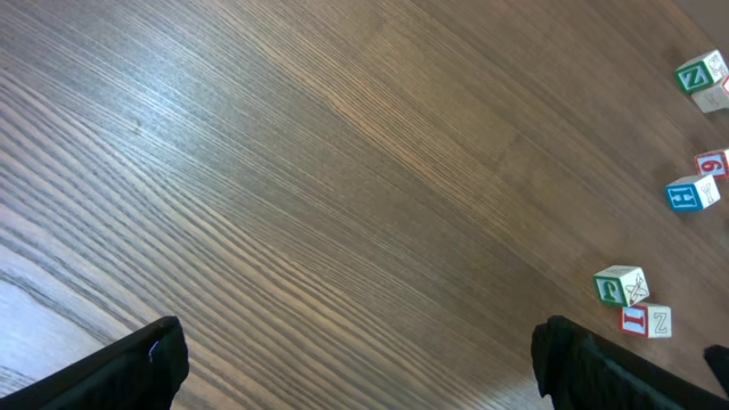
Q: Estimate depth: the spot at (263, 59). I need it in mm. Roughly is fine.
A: 297
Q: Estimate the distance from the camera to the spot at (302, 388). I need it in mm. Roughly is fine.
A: 281
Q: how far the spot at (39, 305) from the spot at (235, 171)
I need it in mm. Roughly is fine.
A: 152
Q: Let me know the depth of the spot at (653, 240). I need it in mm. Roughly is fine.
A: 399
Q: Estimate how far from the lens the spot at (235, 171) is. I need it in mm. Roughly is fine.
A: 283
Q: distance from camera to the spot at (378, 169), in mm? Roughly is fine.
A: 316
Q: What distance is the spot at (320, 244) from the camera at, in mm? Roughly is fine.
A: 296
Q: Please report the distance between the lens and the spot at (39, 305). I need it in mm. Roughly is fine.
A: 239
